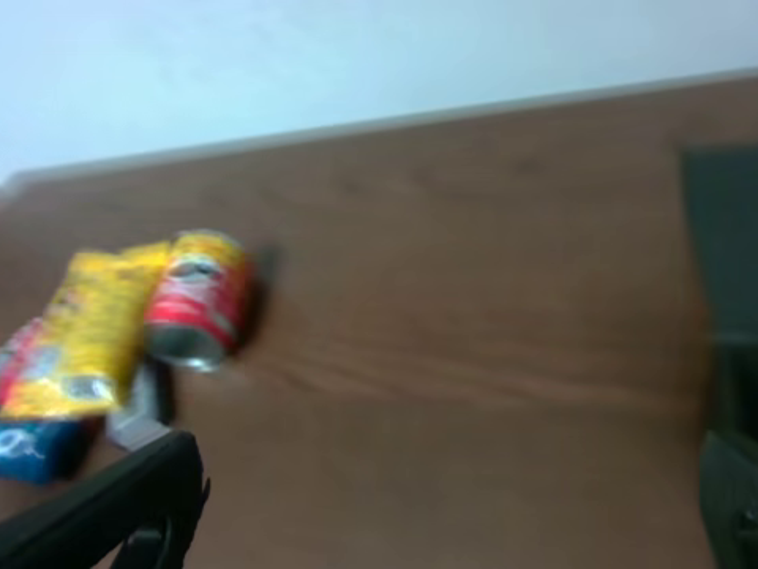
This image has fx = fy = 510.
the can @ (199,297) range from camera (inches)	16.6
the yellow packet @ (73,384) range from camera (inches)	16.0
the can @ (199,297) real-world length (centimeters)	12.2
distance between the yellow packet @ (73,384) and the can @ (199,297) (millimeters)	120
